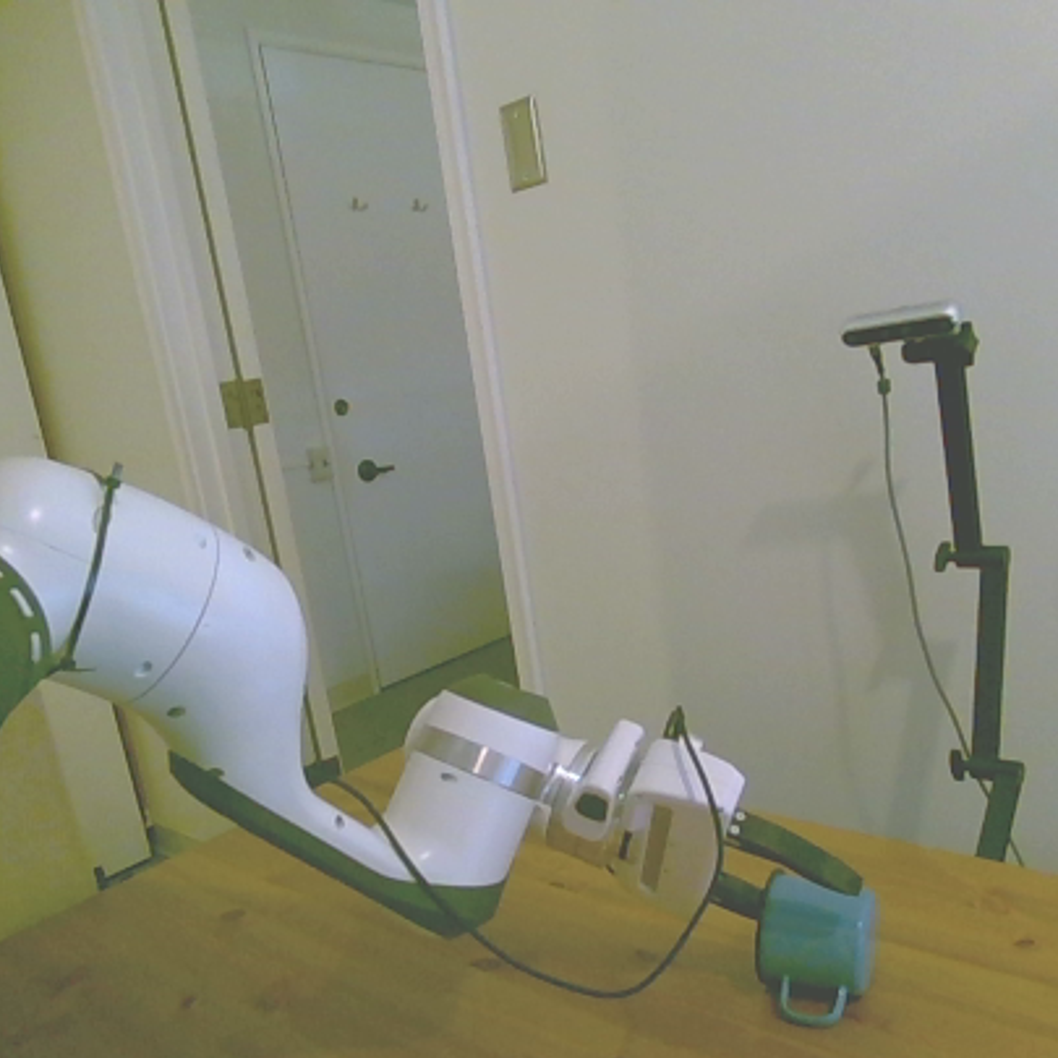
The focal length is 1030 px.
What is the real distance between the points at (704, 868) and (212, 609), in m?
0.41
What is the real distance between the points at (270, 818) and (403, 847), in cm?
10.3
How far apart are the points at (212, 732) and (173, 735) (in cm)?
2.5
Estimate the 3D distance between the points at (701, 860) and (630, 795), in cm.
8.7
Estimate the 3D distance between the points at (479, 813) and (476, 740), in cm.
4.8
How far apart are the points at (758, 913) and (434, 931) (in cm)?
26.0
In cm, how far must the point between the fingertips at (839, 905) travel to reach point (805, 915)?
4.1
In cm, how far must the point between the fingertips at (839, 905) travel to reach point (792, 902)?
4.8
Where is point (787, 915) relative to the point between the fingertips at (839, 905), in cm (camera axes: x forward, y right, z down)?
3.2, -3.2, 1.7
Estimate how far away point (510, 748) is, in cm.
69.0
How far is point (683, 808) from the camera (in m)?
0.71
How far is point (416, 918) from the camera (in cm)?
67.1
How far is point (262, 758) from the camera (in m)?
0.58
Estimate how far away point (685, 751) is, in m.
0.72
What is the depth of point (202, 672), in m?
0.54
